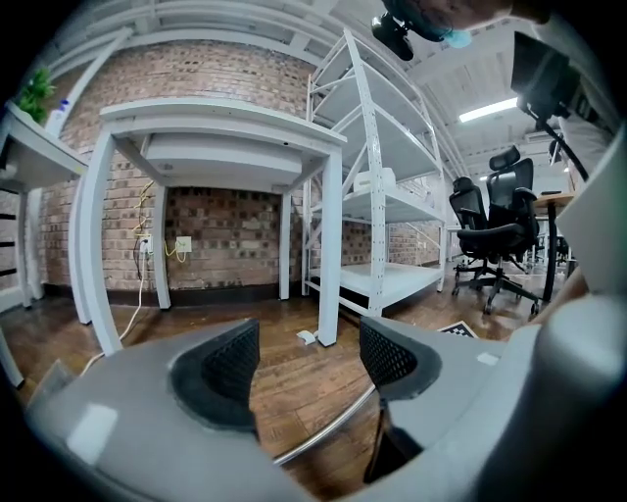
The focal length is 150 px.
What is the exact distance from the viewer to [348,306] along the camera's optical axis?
612 millimetres

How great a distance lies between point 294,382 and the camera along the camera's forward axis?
12.58 inches

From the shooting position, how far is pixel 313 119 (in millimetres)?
988

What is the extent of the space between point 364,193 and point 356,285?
40.4 centimetres

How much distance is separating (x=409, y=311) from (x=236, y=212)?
1.17 m

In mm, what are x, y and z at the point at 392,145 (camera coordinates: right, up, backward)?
(491, 635, -739)

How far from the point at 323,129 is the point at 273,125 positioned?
0.510 ft

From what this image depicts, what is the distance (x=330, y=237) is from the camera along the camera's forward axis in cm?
46.5

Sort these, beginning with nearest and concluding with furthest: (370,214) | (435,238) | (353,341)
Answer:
1. (353,341)
2. (370,214)
3. (435,238)

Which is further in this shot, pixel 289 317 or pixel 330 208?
pixel 289 317

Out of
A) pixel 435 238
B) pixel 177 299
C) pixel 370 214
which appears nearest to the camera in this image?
pixel 177 299

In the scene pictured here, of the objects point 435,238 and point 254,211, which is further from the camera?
point 435,238

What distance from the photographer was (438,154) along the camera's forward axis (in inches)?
35.86

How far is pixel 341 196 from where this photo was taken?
47.2 cm

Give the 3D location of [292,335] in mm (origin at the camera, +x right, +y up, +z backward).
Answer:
(-81, -354, -547)

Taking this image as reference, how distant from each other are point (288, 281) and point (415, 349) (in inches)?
38.58

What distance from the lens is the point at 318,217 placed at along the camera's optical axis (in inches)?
42.34

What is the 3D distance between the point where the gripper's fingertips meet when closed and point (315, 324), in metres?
0.61

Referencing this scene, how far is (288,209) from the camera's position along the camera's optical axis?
89.8cm

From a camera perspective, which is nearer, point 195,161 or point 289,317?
point 195,161

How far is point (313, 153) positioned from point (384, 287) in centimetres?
60.7

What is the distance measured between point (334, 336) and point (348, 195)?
0.60 metres

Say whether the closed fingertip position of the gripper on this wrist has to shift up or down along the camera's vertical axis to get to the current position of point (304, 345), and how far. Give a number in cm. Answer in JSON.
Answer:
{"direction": "down", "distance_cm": 30.4}

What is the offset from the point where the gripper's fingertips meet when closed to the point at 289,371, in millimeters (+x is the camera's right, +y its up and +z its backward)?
(-76, -310, -252)

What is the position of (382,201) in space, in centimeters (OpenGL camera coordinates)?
(24.7, 16.6, -48.1)

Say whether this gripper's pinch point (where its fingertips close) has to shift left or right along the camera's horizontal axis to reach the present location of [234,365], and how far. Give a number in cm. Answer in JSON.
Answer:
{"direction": "left", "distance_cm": 4.8}

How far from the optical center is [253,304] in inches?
32.78
